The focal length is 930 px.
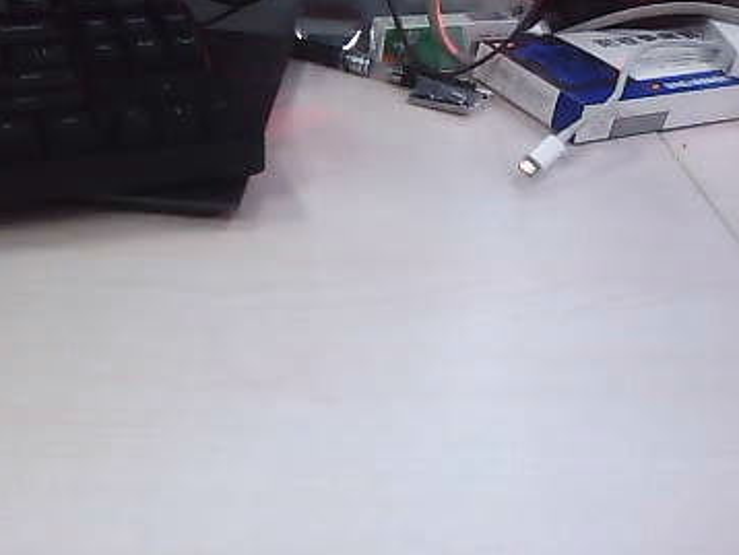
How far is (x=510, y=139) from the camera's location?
1.706 feet

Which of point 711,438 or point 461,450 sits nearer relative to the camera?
point 461,450

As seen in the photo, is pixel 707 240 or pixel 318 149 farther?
pixel 318 149

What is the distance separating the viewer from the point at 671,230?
45.2cm

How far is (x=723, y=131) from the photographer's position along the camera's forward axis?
56.0 centimetres

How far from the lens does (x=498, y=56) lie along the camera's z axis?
1.842 ft

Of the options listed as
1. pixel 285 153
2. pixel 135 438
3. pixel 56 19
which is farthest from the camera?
pixel 285 153

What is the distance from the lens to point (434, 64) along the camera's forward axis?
1.850 feet

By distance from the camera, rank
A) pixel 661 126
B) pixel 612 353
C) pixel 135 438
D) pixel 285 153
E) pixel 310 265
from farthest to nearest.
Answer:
1. pixel 661 126
2. pixel 285 153
3. pixel 310 265
4. pixel 612 353
5. pixel 135 438

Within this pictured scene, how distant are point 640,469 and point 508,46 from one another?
12.80 inches

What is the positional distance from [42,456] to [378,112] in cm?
30.9

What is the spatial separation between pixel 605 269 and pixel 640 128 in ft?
0.504

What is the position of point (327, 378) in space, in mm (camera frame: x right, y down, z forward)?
(-15, 36, 329)

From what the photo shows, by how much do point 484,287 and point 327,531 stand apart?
0.151 m

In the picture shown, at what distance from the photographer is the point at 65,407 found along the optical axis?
0.982ft

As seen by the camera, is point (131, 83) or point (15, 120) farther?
point (131, 83)

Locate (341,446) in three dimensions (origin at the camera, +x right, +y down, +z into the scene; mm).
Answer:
(-9, 55, 301)

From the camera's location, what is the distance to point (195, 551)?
25.7 cm

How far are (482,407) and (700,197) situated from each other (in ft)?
0.719

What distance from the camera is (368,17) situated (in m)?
0.590

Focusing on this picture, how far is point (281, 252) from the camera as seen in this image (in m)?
0.396

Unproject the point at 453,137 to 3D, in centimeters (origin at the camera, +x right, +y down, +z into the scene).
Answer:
(4.4, -7.5, 51.4)

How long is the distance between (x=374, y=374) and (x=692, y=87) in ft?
1.021
